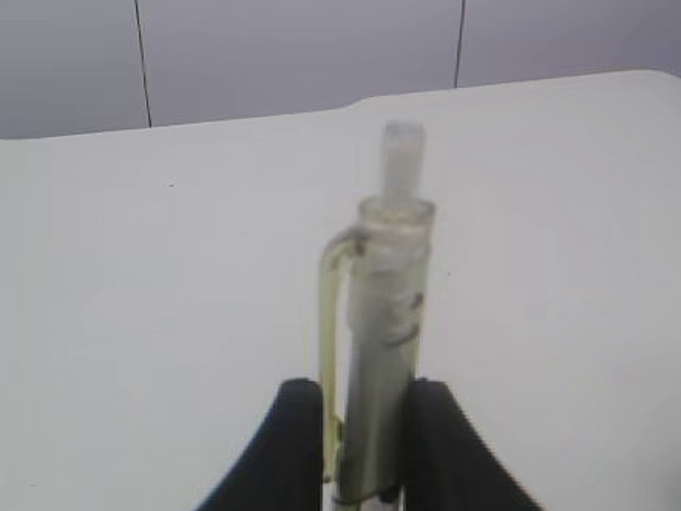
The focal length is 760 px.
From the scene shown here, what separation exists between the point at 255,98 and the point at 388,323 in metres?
0.708

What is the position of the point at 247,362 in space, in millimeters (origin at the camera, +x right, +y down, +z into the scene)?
(-53, 61, 437)

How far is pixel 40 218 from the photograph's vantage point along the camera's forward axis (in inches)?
22.46

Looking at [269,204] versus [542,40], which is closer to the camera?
[269,204]

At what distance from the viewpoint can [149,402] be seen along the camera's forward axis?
40.9 centimetres

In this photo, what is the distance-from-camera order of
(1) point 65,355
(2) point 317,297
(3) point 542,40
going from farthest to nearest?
(3) point 542,40
(2) point 317,297
(1) point 65,355

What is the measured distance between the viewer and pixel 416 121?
741mm

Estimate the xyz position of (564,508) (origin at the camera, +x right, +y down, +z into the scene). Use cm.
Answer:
(10.4, 11.7, 35.6)

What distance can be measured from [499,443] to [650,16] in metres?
0.735

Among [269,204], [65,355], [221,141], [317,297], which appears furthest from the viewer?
[221,141]

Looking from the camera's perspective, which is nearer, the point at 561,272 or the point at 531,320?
the point at 531,320

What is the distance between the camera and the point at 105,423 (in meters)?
0.395

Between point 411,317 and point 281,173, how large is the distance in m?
0.542

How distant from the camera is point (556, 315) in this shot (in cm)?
48.3

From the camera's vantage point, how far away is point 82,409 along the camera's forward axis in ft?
1.322

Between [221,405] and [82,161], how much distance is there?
0.333 metres

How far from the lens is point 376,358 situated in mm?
112

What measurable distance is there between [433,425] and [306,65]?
0.727 meters

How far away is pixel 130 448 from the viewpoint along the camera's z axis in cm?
38.1

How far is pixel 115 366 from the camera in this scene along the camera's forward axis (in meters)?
0.432

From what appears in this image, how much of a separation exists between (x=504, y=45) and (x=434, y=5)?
109 millimetres

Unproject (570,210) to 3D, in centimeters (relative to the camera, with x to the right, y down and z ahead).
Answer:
(18.3, -3.6, 60.2)

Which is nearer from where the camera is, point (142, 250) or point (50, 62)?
point (142, 250)
